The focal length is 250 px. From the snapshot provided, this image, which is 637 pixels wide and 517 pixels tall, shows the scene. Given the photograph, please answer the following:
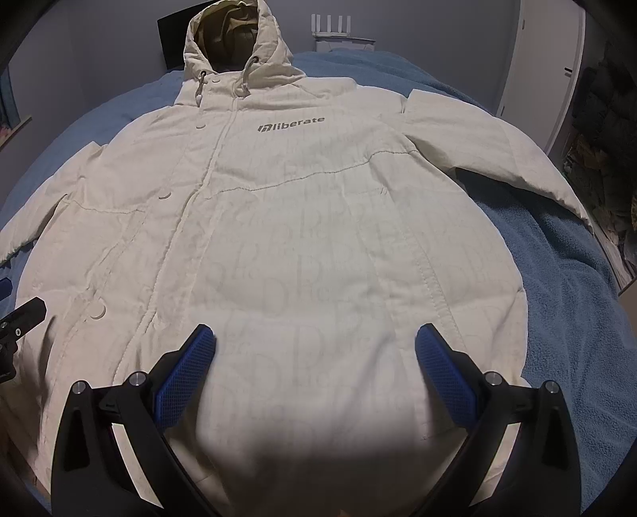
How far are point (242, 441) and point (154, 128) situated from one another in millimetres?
415

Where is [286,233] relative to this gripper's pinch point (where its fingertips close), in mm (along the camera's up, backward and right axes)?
(53, -26, -20)

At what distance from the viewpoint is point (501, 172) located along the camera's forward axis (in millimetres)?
161

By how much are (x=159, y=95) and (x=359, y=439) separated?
0.782 meters

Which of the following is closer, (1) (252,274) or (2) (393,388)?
(2) (393,388)

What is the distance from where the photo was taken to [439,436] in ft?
0.257

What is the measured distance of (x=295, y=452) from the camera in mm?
78

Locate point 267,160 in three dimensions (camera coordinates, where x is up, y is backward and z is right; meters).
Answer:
(0.091, -0.209, -0.045)

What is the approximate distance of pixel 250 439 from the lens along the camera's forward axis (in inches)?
3.19

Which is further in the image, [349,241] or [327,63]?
[327,63]

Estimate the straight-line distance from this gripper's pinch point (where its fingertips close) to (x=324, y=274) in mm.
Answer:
29

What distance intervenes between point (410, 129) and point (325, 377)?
0.717 ft

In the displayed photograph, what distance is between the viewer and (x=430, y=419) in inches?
3.26

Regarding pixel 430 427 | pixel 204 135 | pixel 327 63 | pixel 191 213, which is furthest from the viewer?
pixel 327 63

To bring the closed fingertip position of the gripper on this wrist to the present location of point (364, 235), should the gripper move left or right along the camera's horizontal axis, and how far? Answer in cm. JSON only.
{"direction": "right", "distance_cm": 2.8}

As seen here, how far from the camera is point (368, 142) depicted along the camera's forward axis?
201 mm

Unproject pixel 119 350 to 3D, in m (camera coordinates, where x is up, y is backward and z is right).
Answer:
(-0.054, -0.102, -0.116)

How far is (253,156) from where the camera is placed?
0.708 feet

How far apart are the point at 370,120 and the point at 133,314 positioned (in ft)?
0.873

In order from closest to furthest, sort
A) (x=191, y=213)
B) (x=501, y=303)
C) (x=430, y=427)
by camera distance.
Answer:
(x=430, y=427), (x=501, y=303), (x=191, y=213)

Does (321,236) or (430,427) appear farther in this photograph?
(321,236)

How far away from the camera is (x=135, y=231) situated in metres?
0.176

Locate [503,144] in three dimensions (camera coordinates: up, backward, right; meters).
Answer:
(0.122, -0.182, 0.197)

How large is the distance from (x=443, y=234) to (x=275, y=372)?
12.7 centimetres

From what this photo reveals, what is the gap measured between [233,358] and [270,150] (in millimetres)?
189

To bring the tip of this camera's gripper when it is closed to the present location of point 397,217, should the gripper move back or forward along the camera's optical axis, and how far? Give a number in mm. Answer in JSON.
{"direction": "forward", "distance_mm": 26}

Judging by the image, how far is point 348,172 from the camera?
0.187 m
